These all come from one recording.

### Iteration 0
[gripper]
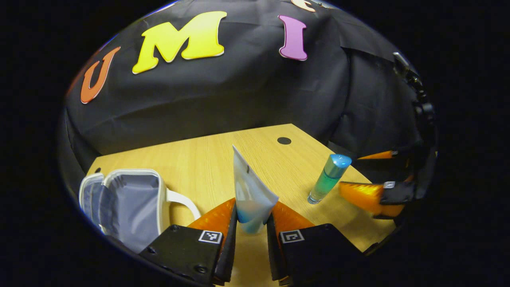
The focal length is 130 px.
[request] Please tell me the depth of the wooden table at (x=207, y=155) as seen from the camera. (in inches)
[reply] It's about 13.7 inches away.
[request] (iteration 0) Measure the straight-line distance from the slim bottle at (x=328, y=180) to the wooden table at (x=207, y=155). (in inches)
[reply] Somewhere around 12.3 inches.
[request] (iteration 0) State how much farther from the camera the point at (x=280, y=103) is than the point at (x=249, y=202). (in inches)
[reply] I'd say 14.9 inches.

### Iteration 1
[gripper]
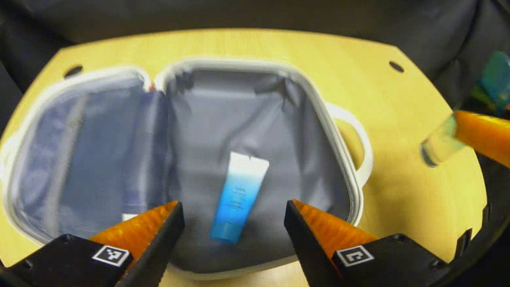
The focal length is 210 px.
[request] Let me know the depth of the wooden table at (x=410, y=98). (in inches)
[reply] About 14.3 inches.
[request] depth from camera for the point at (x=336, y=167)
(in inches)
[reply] Around 8.0 inches.
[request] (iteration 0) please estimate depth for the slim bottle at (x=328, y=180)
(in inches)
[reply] About 6.4 inches from the camera.
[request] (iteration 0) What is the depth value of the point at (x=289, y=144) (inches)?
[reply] Estimated at 16.0 inches.

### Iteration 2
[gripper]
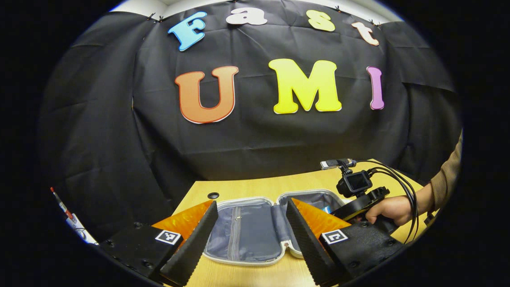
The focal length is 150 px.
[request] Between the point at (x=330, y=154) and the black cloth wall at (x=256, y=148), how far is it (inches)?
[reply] Approximately 14.2 inches.
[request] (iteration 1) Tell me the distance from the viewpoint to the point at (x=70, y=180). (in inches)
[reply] Depth: 6.4 inches.
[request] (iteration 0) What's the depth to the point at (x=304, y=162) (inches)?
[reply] 12.7 inches, roughly.
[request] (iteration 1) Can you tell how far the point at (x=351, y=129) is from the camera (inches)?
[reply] Looks like 10.4 inches.
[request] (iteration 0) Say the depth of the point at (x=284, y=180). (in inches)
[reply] I'd estimate 10.5 inches.
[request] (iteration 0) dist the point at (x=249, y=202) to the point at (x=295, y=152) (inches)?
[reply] roughly 11.7 inches
